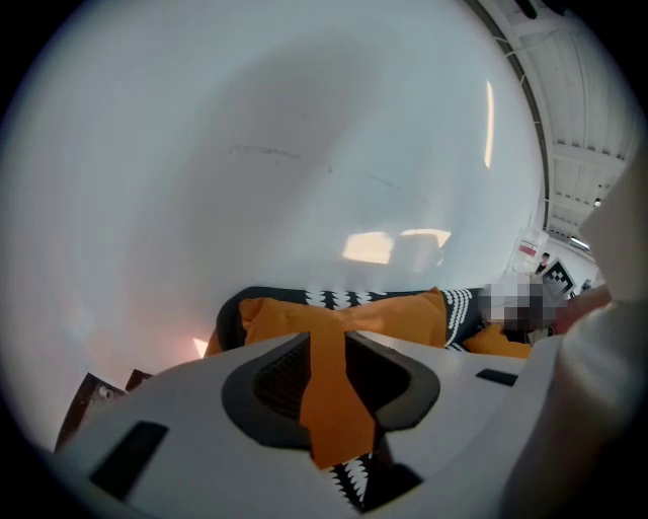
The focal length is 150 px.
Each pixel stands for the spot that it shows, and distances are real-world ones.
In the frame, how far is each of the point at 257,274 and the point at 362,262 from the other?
257mm

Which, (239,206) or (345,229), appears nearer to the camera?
(239,206)

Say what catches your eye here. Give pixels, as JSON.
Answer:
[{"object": "cushion", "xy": [405, 315]}]

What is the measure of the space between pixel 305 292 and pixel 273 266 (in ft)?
0.312

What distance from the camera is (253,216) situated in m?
0.274

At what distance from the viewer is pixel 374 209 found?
343 millimetres

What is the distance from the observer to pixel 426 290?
53.1cm

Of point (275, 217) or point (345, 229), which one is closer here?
point (275, 217)

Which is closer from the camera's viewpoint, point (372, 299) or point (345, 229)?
point (345, 229)

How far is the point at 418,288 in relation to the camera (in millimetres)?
509

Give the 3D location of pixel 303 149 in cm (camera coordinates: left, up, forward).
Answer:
(4.1, 20.6, 25.3)

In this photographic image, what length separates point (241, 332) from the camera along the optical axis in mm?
265

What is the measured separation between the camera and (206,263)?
273 mm

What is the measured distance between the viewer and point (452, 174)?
368 millimetres

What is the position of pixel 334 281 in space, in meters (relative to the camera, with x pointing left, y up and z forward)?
(-0.024, -0.059, 0.384)

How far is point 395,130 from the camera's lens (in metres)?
0.276

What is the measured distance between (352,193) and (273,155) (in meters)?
0.177

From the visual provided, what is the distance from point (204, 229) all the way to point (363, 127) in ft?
1.273
